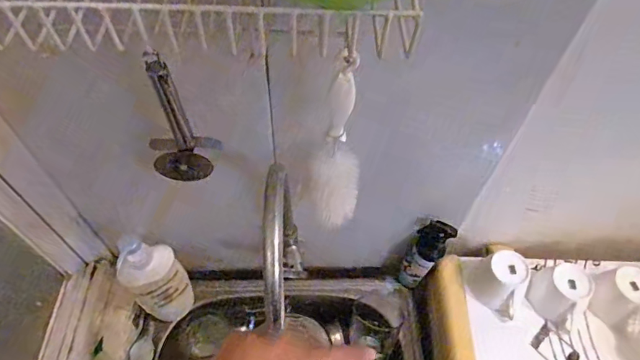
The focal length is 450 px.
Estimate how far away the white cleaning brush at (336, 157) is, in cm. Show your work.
Edges: (341, 50), (341, 225)
Actual size across the line of sight ≈ 17.6 cm
Size in pixels = 225 − 50 = 175 px
Depth = focal length × actual size / size in pixels = 450 × 17.6 / 175 = 45.3 cm
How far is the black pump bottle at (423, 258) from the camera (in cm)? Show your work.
Edges: (444, 222), (403, 285)
Actual size across the line of sight ≈ 12.6 cm
Size in pixels = √((444 − 403)² + (285 − 222)²) = 75 px
Depth = focal length × actual size / size in pixels = 450 × 12.6 / 75 = 75.6 cm
